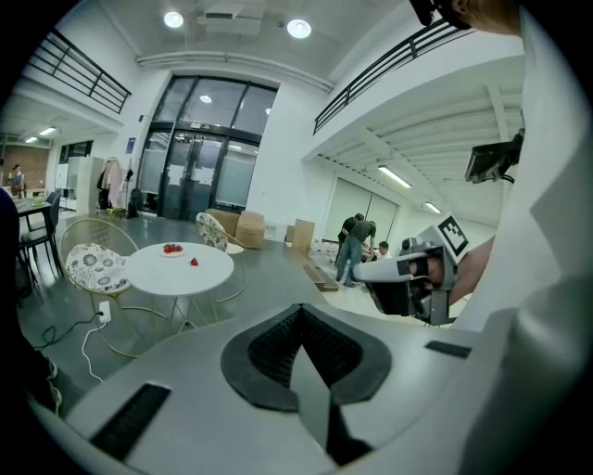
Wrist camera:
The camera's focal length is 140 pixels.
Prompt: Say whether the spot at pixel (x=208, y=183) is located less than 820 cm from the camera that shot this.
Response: yes

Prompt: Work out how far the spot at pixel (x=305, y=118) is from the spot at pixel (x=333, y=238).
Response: The 3D distance between the spot at pixel (x=305, y=118) and the spot at pixel (x=333, y=238) comes to 385 cm.

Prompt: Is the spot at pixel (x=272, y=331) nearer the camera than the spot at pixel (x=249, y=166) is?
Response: yes

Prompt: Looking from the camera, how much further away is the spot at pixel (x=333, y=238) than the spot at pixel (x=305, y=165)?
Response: Relative to the camera, the spot at pixel (x=333, y=238) is deeper than the spot at pixel (x=305, y=165) by 97 cm.

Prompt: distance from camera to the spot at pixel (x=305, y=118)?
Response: The camera is separated from the spot at pixel (x=305, y=118) by 330 cm.

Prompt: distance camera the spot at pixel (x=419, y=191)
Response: The spot at pixel (x=419, y=191) appears at a camera distance of 363 cm.

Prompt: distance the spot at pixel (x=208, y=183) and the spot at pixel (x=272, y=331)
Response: The distance from the spot at pixel (x=208, y=183) to the spot at pixel (x=272, y=331) is 441 cm.

